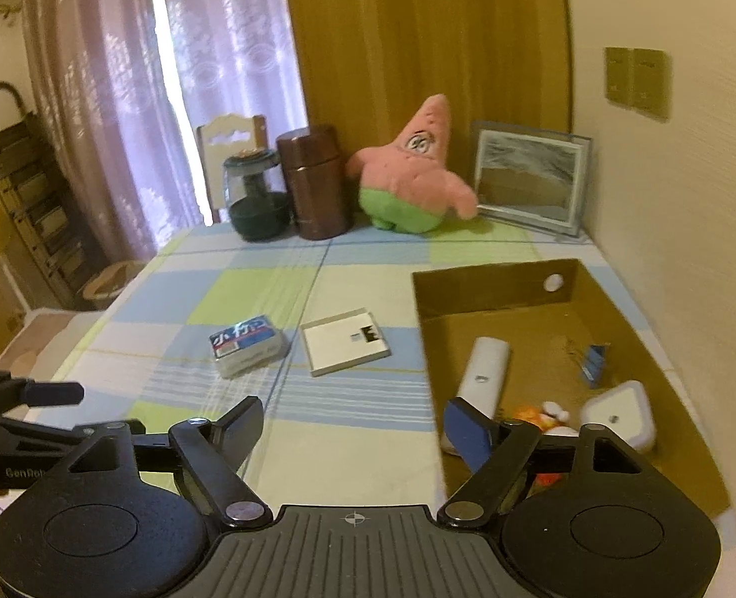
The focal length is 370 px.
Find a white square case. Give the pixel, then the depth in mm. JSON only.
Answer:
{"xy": [616, 415], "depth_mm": 242}

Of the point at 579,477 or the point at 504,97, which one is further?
the point at 504,97

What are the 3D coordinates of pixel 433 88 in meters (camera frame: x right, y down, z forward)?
(0.118, -0.371, 0.578)

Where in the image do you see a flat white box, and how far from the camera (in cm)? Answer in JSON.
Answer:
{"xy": [344, 346], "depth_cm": 42.2}

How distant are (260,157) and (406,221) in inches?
11.02

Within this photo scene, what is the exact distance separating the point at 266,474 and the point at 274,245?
450 mm

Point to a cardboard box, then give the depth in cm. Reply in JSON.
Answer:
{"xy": [494, 273], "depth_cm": 41.1}

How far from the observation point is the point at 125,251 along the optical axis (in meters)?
1.848

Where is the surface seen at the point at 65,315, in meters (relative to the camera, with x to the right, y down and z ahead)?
(-1.147, 0.049, 1.078)

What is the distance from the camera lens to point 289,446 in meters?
0.319

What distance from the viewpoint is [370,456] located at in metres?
0.303

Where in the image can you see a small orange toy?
[535,415]

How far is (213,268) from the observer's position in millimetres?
615

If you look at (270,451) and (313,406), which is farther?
(313,406)

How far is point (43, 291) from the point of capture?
144.1 centimetres

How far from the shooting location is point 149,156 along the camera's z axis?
1491 mm

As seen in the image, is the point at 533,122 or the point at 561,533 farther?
the point at 533,122

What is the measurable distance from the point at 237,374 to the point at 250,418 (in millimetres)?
309

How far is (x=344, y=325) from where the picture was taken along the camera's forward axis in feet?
1.484

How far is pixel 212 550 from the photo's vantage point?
0.044 meters

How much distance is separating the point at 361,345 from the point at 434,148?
36.0cm

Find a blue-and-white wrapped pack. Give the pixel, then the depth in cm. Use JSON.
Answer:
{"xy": [248, 349], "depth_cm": 40.3}

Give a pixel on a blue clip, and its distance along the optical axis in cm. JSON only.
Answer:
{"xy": [593, 361], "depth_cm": 31.3}
